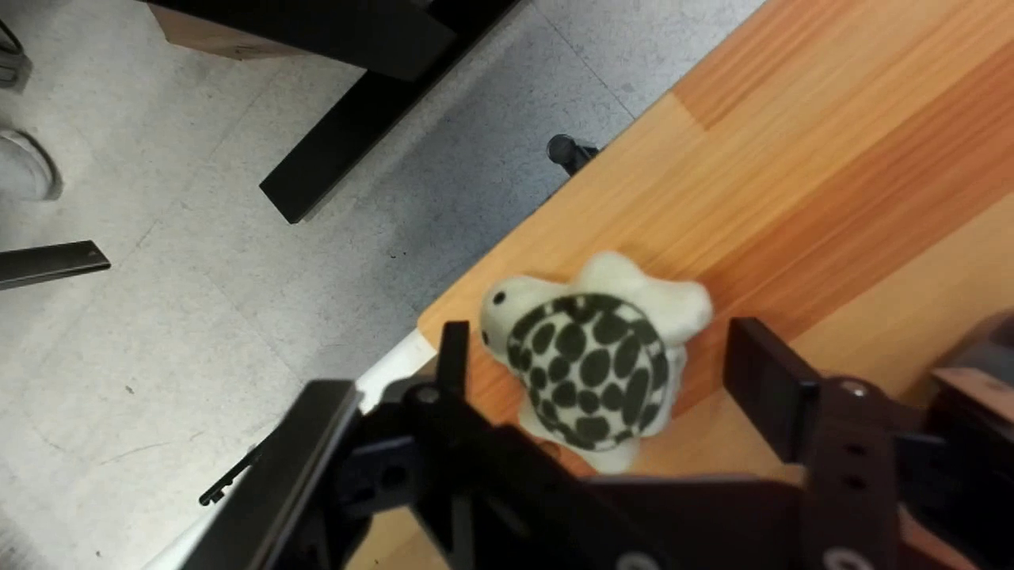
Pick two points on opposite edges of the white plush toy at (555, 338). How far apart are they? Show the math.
Actual size ≈ 6.0 cm
Edge pixels: (481, 308), (677, 389)
Size in the image = √((677 − 481)² + (389 − 308)²) = 212 px
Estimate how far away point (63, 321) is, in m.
0.98
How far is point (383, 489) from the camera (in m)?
0.12
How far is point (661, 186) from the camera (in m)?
0.17
